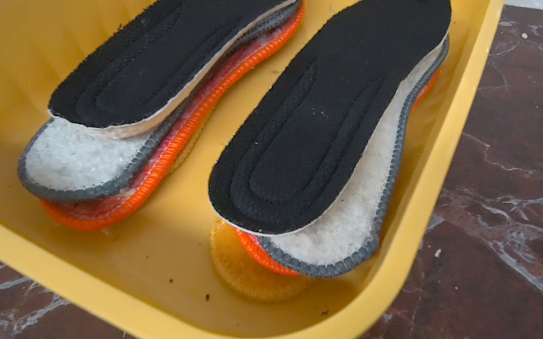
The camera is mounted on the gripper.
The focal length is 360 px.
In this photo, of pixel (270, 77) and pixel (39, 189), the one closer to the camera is pixel (39, 189).
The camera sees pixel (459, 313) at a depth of 163 millimetres.
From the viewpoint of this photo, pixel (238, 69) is 251 millimetres away.
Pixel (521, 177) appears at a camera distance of 211 millimetres.
